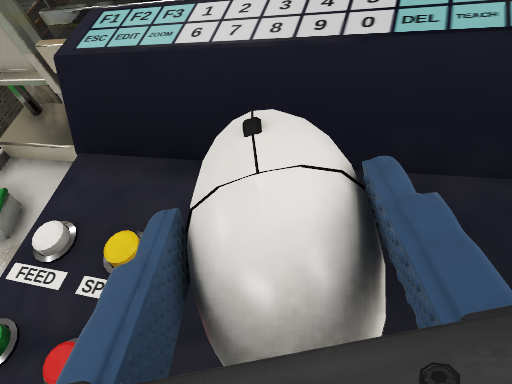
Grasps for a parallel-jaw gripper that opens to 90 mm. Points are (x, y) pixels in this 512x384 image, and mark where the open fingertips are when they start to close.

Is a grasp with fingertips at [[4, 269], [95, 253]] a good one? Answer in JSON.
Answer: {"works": false, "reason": "slips"}

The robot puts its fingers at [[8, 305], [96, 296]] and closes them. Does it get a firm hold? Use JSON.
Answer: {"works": false, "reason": "misses"}

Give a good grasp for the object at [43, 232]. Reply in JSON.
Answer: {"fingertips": [[26, 269], [81, 214]]}

